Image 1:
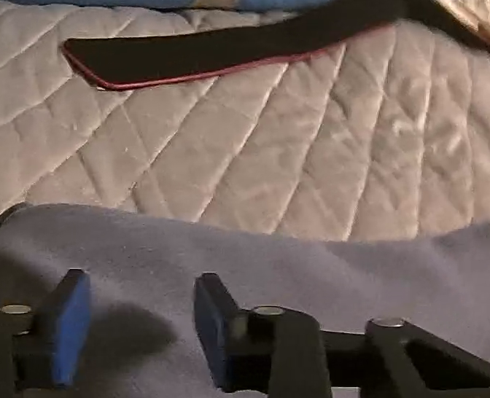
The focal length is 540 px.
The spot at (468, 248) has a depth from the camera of 26.0 centimetres.
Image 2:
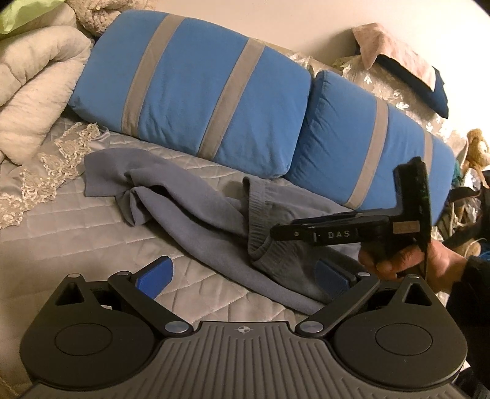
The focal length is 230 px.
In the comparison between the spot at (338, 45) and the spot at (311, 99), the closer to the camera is the spot at (311, 99).
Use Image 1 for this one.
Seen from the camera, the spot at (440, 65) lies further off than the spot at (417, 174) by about 10.2 centimetres.
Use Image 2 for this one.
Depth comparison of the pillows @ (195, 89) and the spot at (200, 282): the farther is the pillows @ (195, 89).
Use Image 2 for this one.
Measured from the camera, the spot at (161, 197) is 29.5 centimetres away.
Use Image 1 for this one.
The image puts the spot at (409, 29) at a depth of 51.1 centimetres.
